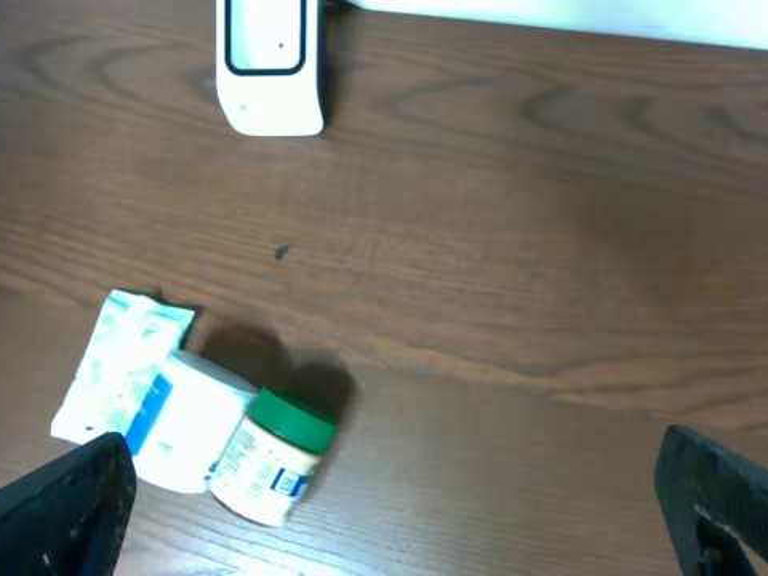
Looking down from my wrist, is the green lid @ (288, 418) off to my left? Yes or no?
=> yes
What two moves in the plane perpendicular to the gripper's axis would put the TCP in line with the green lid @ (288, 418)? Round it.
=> It's 7 cm left and 17 cm down.
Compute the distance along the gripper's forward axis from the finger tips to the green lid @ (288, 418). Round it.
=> 23 cm ahead.
